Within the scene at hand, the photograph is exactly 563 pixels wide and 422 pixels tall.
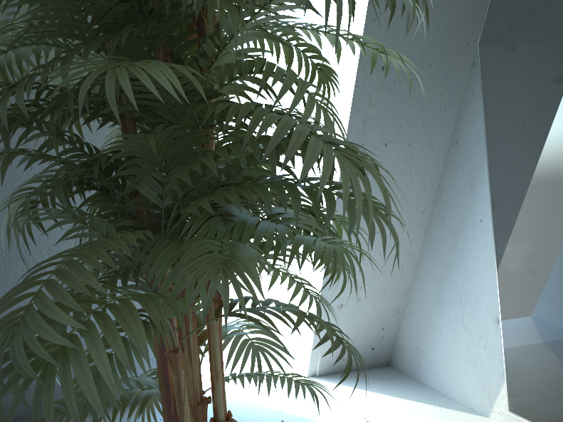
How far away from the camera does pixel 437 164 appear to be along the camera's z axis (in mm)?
2537

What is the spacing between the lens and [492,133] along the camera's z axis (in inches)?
87.0

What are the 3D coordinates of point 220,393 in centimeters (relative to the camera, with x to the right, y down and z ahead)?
(-11, 32, 111)

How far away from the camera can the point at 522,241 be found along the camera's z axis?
210 cm

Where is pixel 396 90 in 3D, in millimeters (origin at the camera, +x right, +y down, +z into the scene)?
(414, -433, 2286)

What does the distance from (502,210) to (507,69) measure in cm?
47

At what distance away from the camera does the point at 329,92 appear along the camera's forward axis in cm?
134

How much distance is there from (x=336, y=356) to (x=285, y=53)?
6.71ft

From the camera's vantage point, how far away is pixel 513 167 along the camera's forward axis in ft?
6.94

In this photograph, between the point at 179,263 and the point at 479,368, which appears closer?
the point at 179,263

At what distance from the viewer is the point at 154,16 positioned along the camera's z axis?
106 cm

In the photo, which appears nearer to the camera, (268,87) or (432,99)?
(268,87)

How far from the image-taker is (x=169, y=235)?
39.4 inches

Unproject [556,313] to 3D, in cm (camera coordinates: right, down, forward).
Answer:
(84, 32, 197)

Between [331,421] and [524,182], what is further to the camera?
[331,421]

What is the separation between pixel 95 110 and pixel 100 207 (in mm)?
261

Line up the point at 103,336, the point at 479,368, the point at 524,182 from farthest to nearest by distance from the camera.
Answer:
the point at 479,368 → the point at 524,182 → the point at 103,336

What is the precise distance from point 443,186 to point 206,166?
1.79 meters

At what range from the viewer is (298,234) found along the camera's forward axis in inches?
37.9

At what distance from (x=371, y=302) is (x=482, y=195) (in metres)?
0.84

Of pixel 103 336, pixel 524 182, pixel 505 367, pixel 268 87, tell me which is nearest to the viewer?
pixel 103 336

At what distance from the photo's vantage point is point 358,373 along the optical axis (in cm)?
119

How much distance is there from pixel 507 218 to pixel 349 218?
152cm
